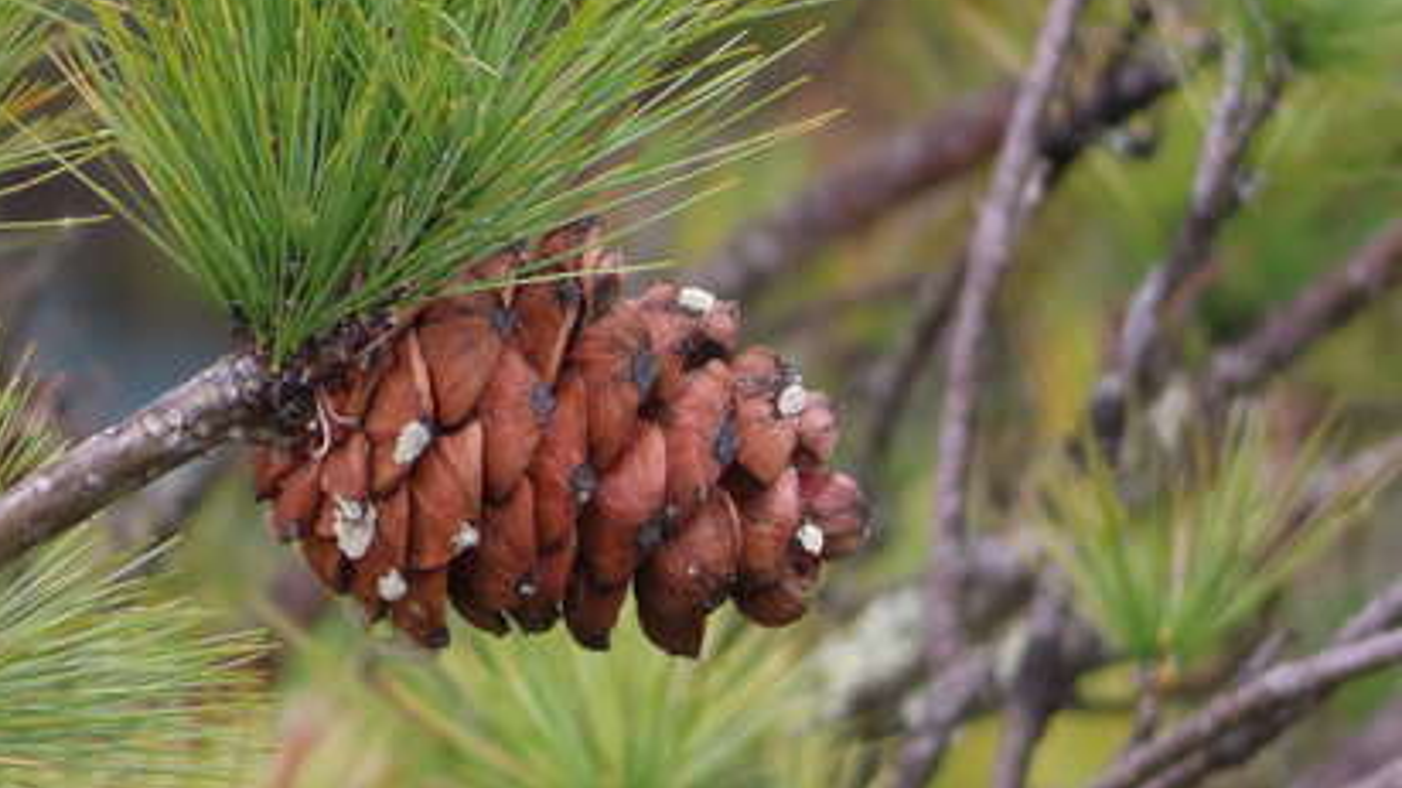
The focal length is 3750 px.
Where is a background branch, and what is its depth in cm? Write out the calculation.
Location: (1192, 233)
Edge pixels: (1103, 441), (1267, 59)
Size in the image = sqrt((1267 - 1103)**2 + (441 - 59)**2) = 416 px
Physical size ~ 9.8 cm
Depth = focal length * physical size / size in the image = 3750 * 9.8 / 416 = 88.3 cm
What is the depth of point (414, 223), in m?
0.611
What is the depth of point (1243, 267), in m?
1.192
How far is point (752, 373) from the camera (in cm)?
65.2
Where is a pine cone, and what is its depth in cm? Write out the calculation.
Location: (564, 465)
Edge pixels: (257, 458), (851, 479)
Size in the image = sqrt((851 - 257)**2 + (479 - 458)**2) = 594 px
Physical size ~ 10.1 cm
Depth = focal length * physical size / size in the image = 3750 * 10.1 / 594 = 63.8 cm
